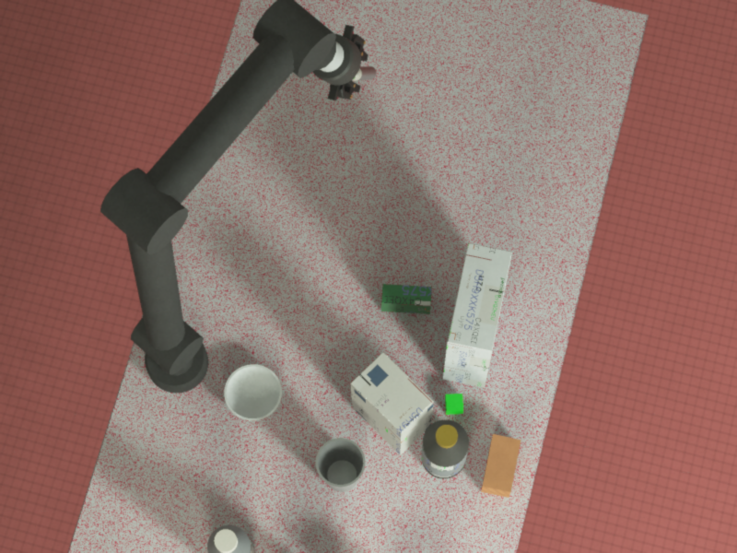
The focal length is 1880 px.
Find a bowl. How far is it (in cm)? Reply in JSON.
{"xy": [252, 392], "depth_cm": 274.0}
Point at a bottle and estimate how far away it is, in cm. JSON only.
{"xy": [444, 449], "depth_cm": 258.5}
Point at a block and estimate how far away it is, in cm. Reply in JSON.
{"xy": [454, 404], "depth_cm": 271.1}
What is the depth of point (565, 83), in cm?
287.9
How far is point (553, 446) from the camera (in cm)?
359.2
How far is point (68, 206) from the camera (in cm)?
374.0
